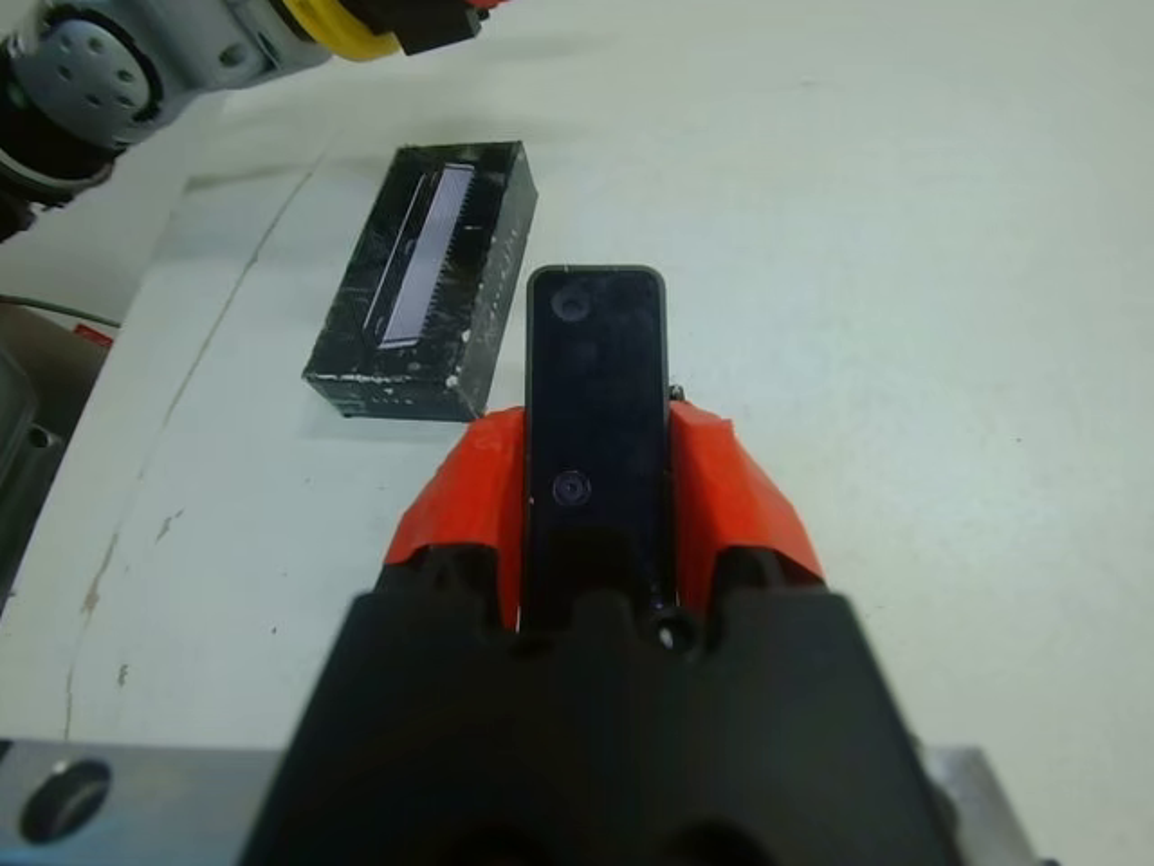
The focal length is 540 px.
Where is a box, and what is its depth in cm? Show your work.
Location: (406, 347)
Opposite edges: (351, 258), (510, 299)
Apparent size = √((510 − 351)² + (299 − 258)²) = 164 px
Real size ≈ 5.6 cm
Distance from the camera = focal length × real size ÷ apparent size = 540 × 5.6 ÷ 164 = 18.4 cm
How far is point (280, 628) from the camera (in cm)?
16.1
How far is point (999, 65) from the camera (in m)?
0.220
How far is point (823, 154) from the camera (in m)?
0.212
